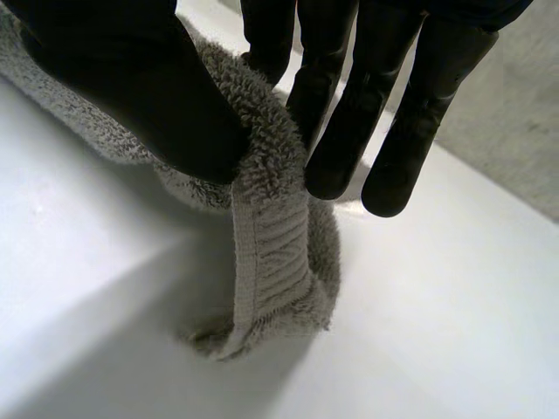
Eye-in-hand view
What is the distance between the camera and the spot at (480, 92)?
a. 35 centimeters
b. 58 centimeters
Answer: b.
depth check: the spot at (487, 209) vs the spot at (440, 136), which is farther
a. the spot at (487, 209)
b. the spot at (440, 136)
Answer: b.
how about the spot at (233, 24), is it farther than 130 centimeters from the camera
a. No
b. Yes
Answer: a.
